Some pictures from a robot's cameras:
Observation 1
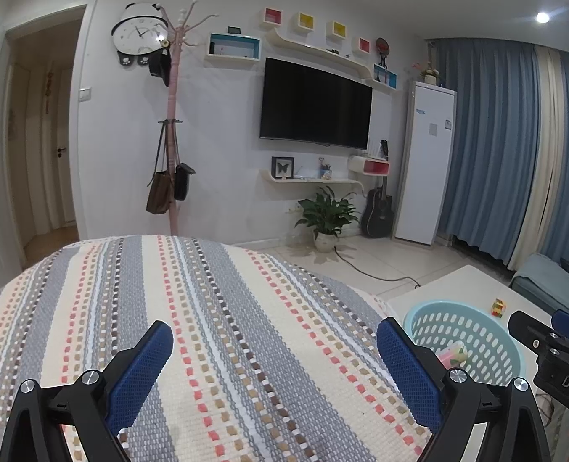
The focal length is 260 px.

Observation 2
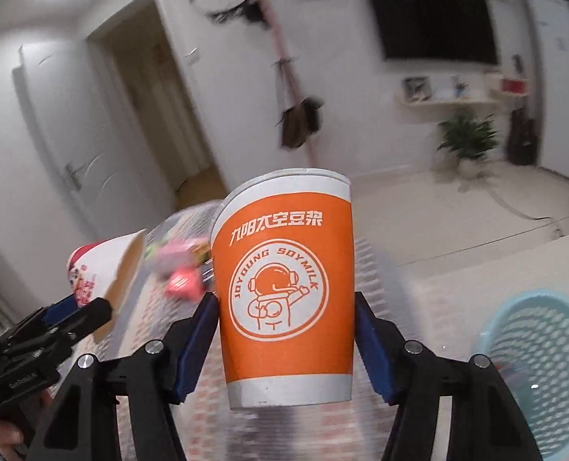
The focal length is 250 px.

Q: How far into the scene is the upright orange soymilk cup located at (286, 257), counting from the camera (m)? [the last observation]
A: 0.10 meters.
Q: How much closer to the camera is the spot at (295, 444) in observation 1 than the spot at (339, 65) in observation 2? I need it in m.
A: 1.22 meters.
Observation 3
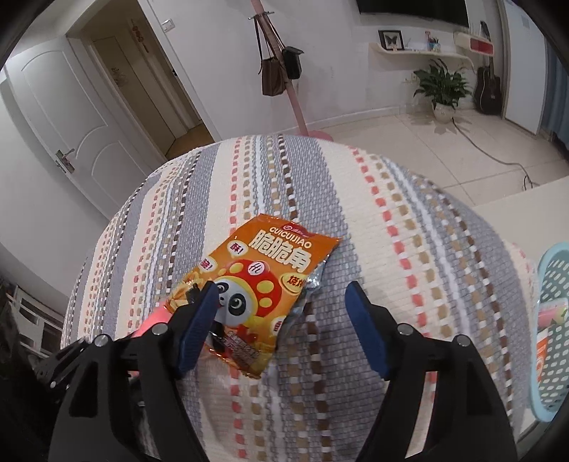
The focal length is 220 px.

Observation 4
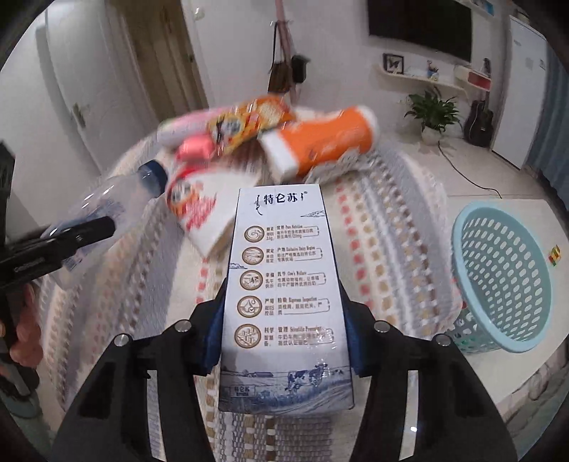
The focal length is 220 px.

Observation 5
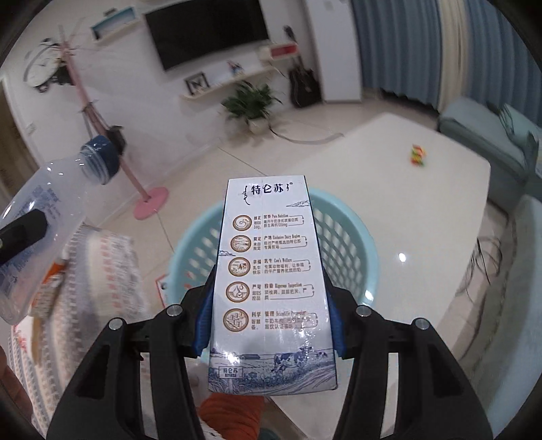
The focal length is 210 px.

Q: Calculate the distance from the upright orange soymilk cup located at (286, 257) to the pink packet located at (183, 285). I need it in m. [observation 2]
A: 0.24 meters.
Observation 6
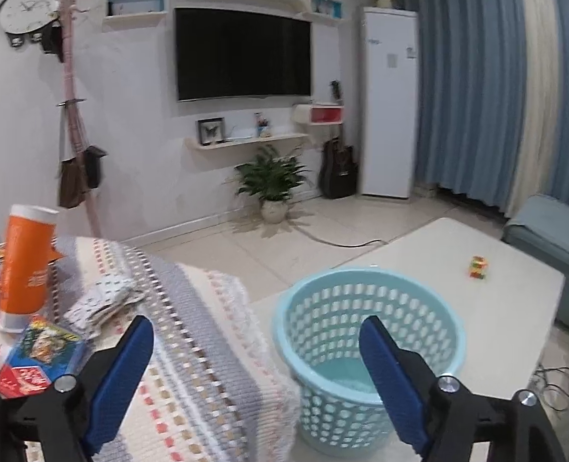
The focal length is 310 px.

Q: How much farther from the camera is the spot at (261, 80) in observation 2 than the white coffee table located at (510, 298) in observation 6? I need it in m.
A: 0.68 meters.
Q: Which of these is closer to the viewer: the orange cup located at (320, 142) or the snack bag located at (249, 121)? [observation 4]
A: The orange cup.
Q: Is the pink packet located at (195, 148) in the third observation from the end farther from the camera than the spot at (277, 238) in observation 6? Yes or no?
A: No.
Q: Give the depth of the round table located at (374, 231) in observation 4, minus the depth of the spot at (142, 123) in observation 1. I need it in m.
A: -1.23 meters.
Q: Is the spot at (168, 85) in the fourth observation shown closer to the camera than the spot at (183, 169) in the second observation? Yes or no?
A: Yes.
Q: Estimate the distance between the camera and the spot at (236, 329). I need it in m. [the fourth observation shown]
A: 0.09 meters.
